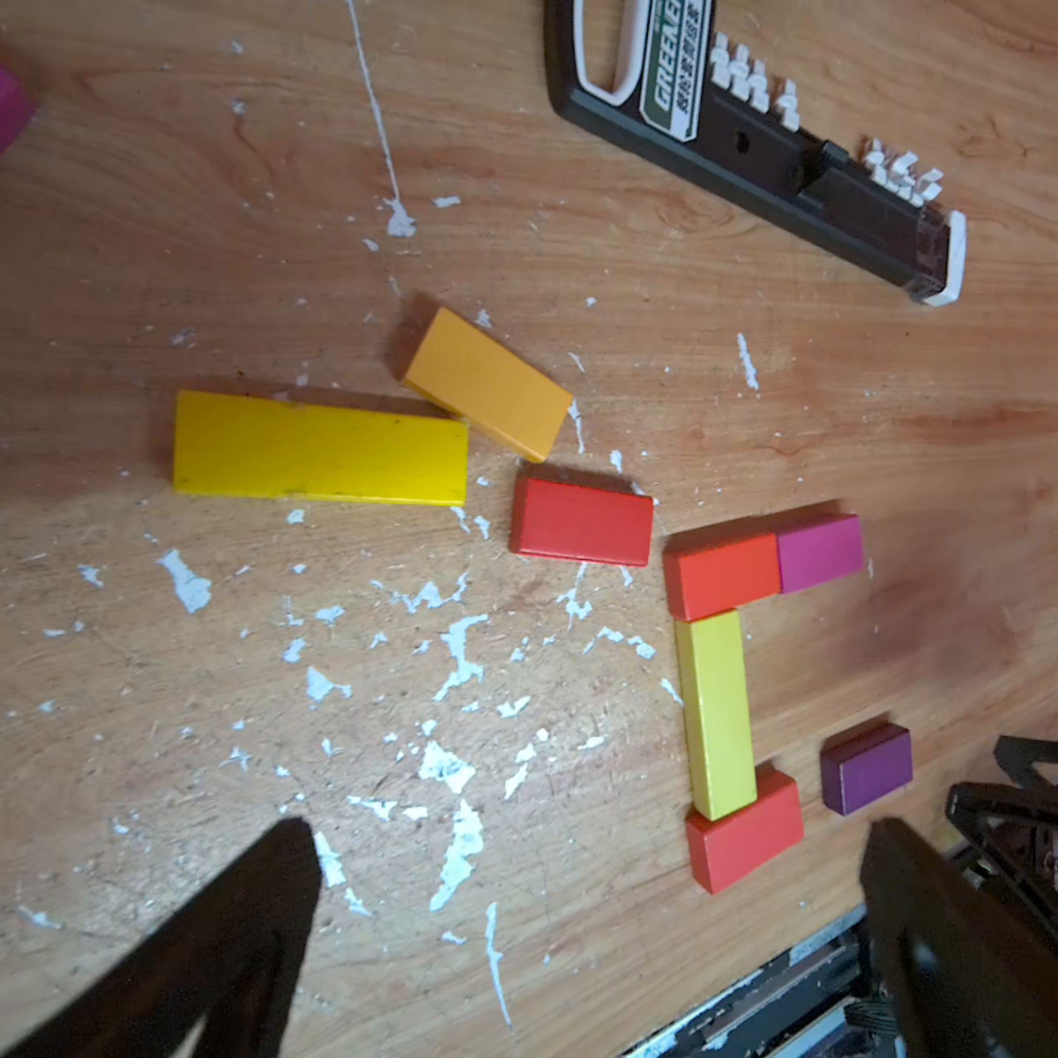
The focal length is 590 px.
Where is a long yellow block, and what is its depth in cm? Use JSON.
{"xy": [710, 641], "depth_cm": 27.4}
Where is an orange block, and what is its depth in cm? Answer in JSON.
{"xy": [733, 843], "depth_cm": 28.0}
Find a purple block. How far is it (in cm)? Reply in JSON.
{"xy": [868, 765], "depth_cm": 32.6}
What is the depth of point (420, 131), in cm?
22.4
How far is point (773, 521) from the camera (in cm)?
30.9
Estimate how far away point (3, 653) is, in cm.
17.1
